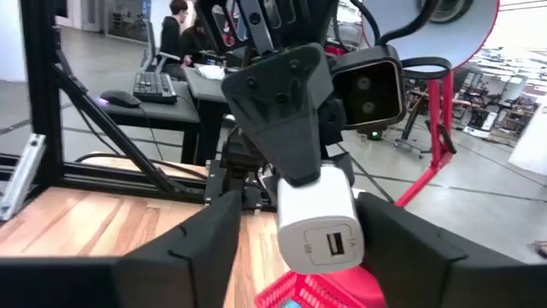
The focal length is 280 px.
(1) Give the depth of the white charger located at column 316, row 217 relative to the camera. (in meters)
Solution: 0.094
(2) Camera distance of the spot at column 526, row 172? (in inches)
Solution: 194.9
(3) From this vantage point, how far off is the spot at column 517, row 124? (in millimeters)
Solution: 5094
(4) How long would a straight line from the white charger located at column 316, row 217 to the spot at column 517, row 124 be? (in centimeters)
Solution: 675.8
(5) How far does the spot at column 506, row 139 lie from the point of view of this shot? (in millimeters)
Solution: 5248
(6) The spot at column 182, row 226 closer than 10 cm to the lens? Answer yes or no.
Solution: yes
